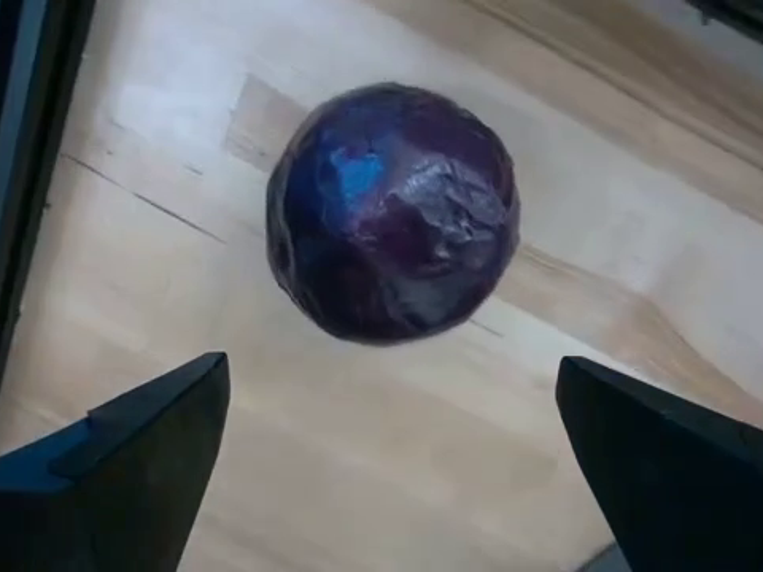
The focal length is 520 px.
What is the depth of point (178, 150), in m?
0.167
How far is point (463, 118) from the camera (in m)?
0.121
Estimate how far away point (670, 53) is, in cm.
14.0
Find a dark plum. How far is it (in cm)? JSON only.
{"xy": [395, 205], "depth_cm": 11.4}
